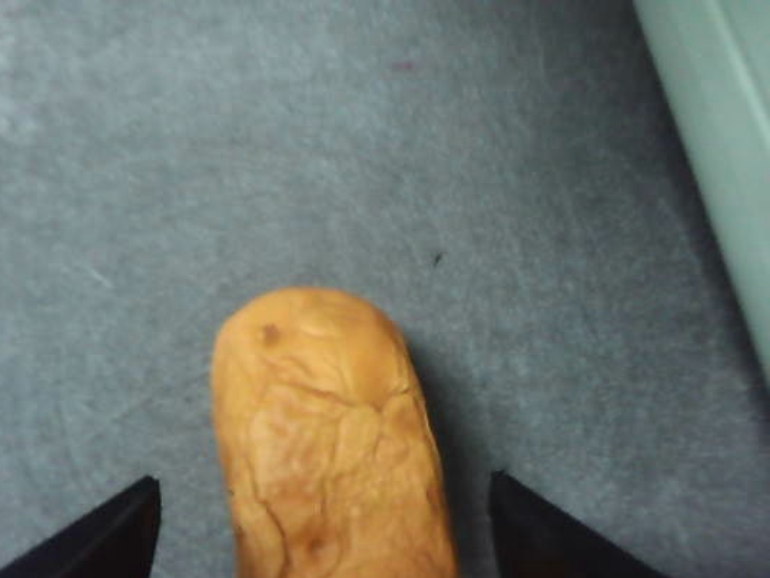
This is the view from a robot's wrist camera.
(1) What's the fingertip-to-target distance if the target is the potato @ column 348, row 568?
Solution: approximately 14 millimeters
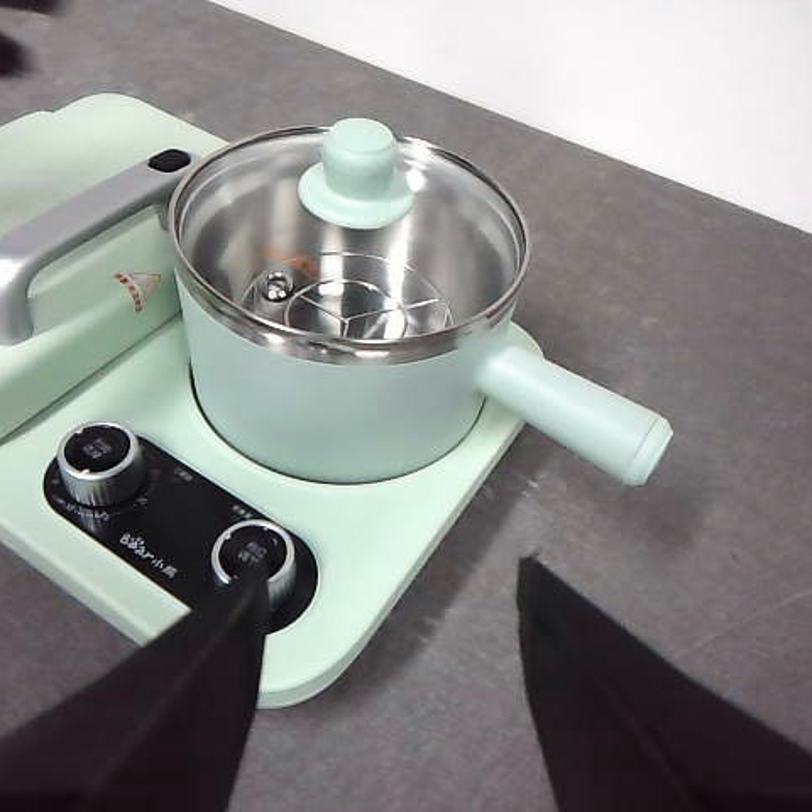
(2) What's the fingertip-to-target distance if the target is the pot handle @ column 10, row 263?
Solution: approximately 279 millimeters
